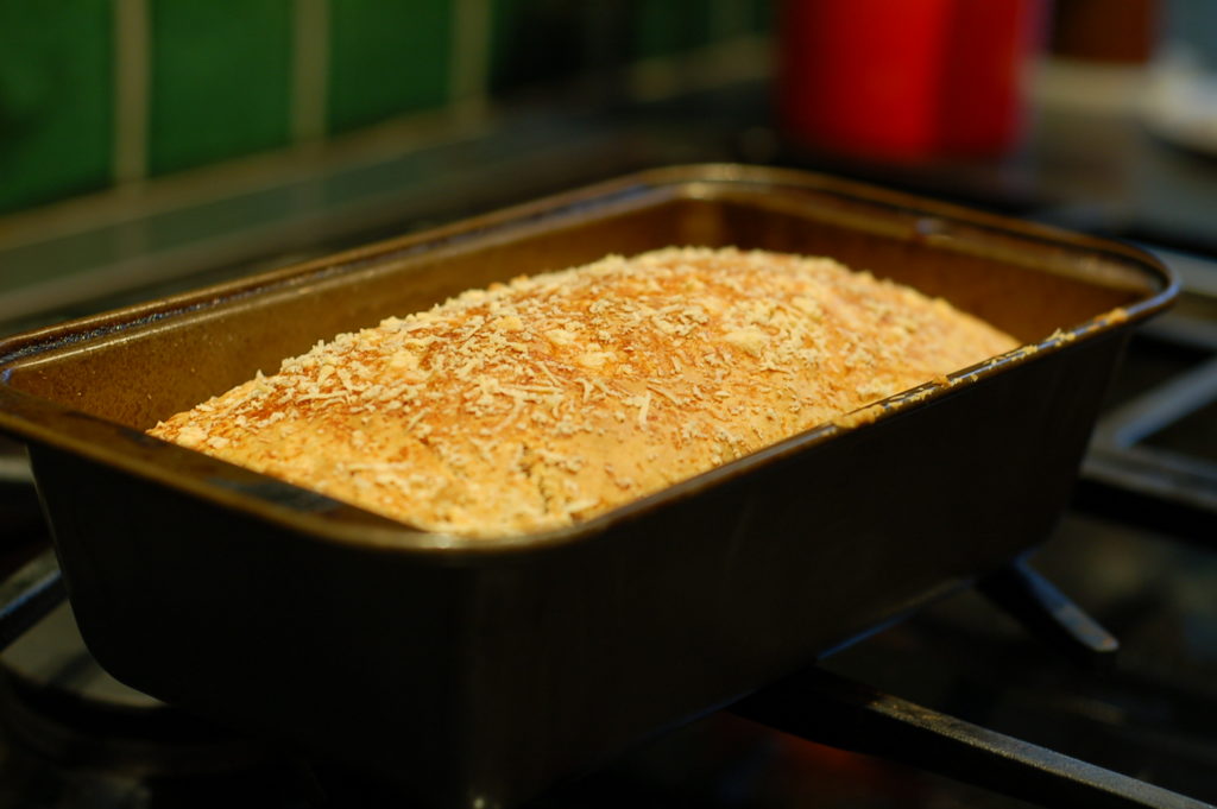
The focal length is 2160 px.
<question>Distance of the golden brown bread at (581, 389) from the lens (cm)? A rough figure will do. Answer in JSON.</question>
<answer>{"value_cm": 47}</answer>
